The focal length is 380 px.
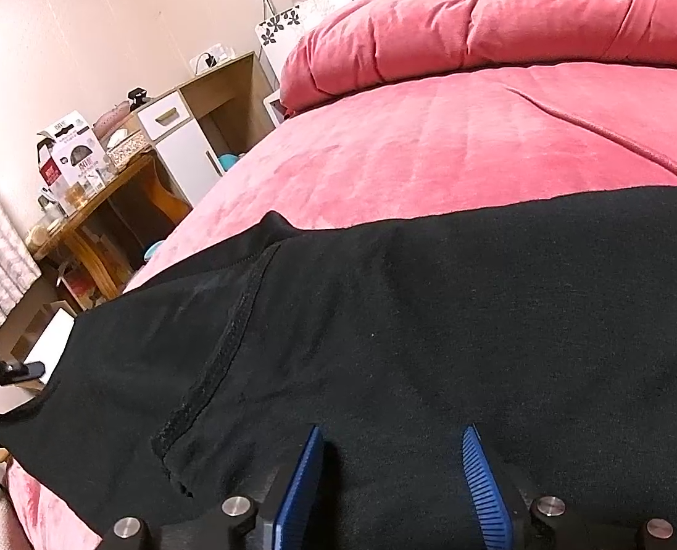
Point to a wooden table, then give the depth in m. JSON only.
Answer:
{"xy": [99, 199], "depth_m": 1.144}

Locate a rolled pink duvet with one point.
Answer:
[580, 19]

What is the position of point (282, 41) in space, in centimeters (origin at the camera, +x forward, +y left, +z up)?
(174.8, 33.5, 125.5)

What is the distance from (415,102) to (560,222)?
0.420 metres

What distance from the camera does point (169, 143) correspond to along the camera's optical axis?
4.745ft

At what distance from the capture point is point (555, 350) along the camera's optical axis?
4.25 inches

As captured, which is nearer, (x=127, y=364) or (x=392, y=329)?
(x=392, y=329)

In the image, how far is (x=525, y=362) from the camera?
0.364ft

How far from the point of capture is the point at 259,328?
0.584ft

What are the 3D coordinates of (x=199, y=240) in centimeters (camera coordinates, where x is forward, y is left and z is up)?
(42.2, 16.2, 4.3)

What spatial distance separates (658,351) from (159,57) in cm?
259.8

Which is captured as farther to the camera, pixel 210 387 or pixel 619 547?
pixel 210 387

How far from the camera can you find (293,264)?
0.191m

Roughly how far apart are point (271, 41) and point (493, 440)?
7.110 ft

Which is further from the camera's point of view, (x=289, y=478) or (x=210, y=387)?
(x=210, y=387)

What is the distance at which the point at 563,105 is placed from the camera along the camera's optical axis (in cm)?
32.6

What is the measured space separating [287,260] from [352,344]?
0.217 feet

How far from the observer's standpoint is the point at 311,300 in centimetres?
17.2

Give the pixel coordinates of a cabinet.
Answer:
[198,113]

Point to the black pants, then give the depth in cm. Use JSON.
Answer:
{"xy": [518, 334], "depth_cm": 11.8}

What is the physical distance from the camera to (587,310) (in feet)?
0.362

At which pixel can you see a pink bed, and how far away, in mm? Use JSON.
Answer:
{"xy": [486, 149], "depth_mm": 298}
